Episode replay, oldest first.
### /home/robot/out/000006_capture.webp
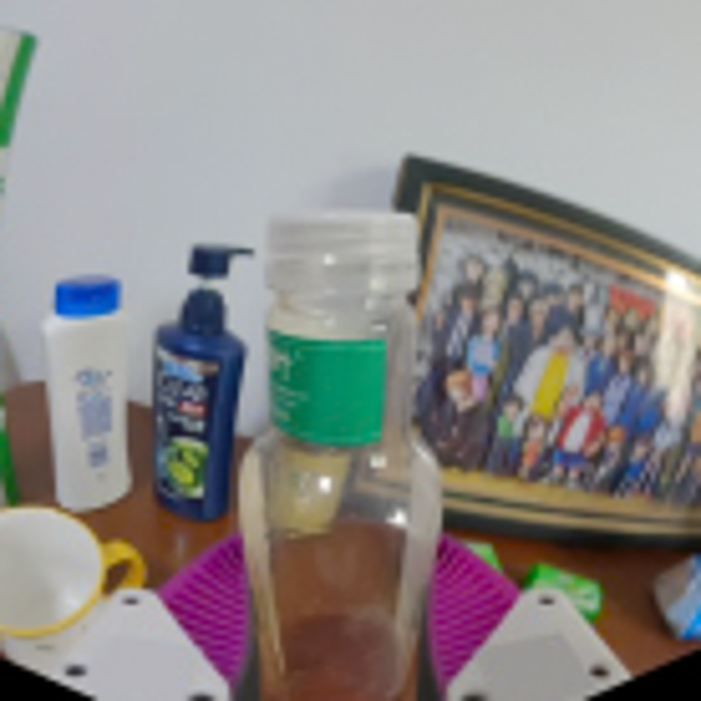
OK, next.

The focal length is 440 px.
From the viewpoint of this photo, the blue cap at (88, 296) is 27.9 centimeters away.
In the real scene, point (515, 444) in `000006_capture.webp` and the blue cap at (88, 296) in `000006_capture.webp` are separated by 40.3 centimeters, point to point.
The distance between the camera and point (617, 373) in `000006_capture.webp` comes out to 40.5 centimeters.
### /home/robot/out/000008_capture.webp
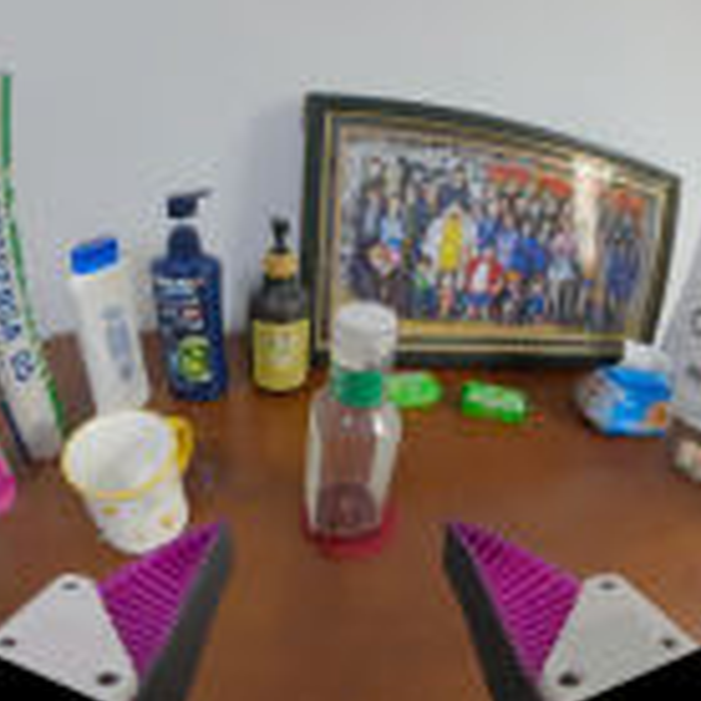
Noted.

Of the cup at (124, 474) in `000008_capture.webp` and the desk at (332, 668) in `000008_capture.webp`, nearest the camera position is the desk.
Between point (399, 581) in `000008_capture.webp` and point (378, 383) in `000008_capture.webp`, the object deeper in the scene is point (399, 581) in `000008_capture.webp`.
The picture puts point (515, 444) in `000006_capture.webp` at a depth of 41.8 centimeters.
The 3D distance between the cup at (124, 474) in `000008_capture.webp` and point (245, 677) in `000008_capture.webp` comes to 20.6 centimeters.
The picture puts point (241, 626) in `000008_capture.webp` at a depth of 27.8 centimeters.
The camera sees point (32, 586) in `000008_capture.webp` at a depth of 25.9 centimeters.
